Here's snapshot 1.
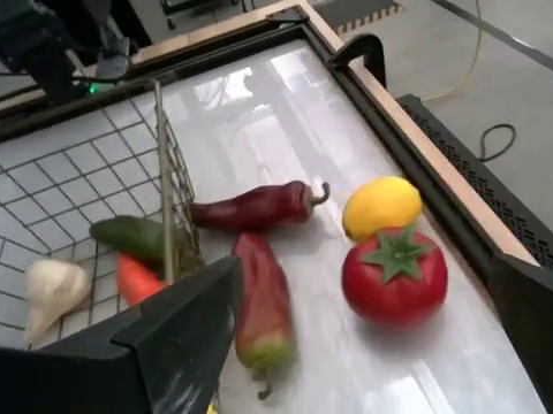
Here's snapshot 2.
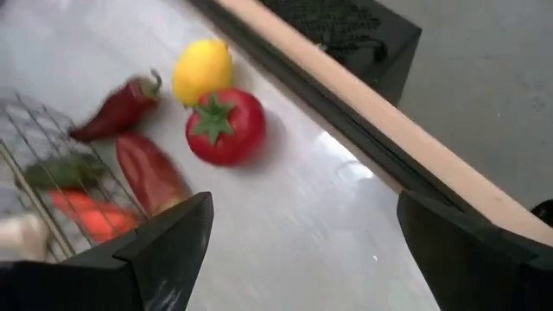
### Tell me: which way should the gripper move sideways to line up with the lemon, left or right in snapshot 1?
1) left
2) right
2

